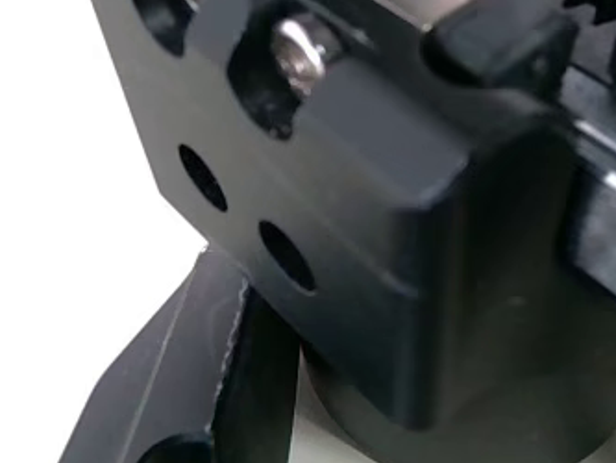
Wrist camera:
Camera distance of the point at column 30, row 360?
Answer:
~10.3 cm.
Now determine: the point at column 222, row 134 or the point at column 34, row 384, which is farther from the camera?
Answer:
The point at column 34, row 384.
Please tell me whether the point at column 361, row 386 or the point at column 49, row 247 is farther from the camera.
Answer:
The point at column 49, row 247.
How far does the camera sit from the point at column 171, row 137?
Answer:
~6.3 cm.
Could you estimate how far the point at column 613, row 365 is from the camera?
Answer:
~7.2 cm.
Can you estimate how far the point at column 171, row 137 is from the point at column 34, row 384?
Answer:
~5.3 cm.
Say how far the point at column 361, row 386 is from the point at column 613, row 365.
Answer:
~2.7 cm.
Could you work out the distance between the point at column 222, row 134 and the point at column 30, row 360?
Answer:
~6.0 cm.
